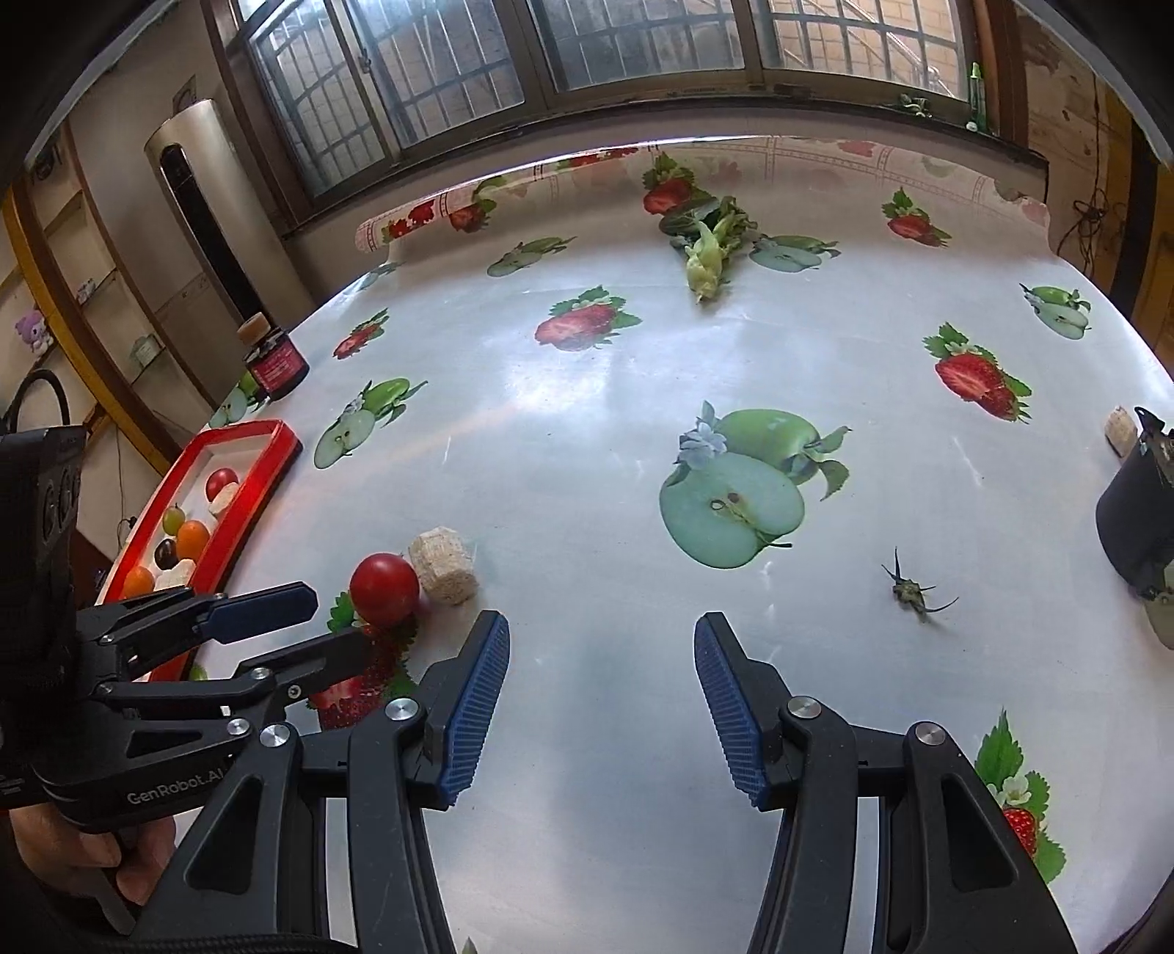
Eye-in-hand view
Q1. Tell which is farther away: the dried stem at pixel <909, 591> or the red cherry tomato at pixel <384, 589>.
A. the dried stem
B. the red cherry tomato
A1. B

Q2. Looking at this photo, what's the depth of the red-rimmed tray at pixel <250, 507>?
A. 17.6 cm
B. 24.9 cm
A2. B

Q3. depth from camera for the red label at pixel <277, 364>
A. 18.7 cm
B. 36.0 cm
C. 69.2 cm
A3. B

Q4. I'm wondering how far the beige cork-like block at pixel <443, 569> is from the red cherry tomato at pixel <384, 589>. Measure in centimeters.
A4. 2.8 cm.

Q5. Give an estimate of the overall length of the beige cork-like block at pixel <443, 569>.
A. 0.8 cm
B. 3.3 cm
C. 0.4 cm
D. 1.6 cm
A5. B

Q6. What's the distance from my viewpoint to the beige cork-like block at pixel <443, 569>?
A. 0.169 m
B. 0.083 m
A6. A

